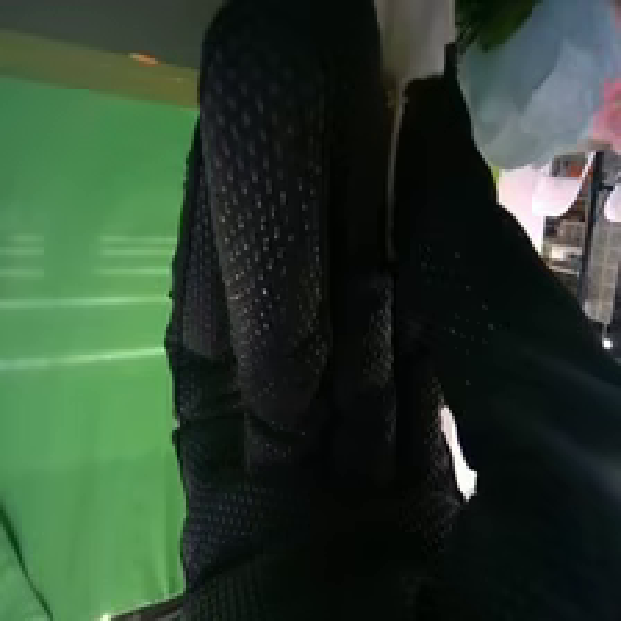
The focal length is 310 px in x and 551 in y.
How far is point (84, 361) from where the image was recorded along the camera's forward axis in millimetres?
1078

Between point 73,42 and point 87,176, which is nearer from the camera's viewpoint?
point 73,42

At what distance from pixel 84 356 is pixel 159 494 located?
16.05 inches

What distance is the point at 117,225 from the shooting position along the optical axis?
104.8cm

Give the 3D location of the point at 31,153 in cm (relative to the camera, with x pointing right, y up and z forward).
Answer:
(-85.0, 26.3, 93.8)

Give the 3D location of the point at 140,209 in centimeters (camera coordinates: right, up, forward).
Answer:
(-59.2, 19.0, 106.2)

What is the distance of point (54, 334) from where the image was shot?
3.391 feet

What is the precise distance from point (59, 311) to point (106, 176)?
30.1 centimetres

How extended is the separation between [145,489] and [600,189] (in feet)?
5.368

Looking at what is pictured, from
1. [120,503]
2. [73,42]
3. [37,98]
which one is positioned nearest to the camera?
[73,42]

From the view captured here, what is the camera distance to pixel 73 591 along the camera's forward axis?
118.0 cm

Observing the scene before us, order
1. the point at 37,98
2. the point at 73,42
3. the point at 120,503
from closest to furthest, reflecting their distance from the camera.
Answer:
the point at 73,42 → the point at 37,98 → the point at 120,503

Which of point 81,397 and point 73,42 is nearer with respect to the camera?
point 73,42

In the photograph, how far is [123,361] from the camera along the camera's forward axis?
1.120 meters

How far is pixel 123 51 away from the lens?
0.215 m

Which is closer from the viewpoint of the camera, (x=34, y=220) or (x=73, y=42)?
(x=73, y=42)

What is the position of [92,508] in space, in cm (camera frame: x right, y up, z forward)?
(-82.8, -42.2, 116.3)

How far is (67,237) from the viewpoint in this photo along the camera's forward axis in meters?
1.002

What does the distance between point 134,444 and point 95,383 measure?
186 mm

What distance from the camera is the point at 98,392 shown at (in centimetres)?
110.8

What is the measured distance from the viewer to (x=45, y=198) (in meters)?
0.967

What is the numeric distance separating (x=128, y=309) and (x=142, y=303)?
46mm

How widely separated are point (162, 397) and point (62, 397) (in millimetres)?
314
